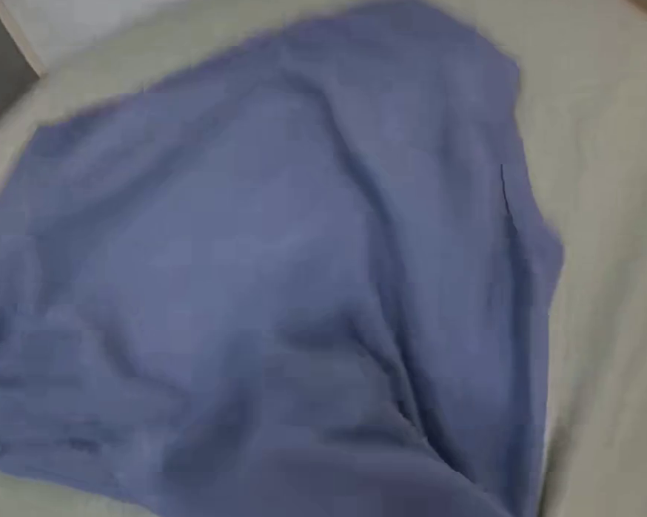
The distance from the surface at (591, 163) to the surface at (249, 18) is 42.0 centimeters.
Of the surface at (574, 59) and the surface at (599, 264), the one sitting further away is the surface at (574, 59).
Between the surface at (249, 18) and the surface at (527, 190), the nearer to the camera turns out to be the surface at (527, 190).
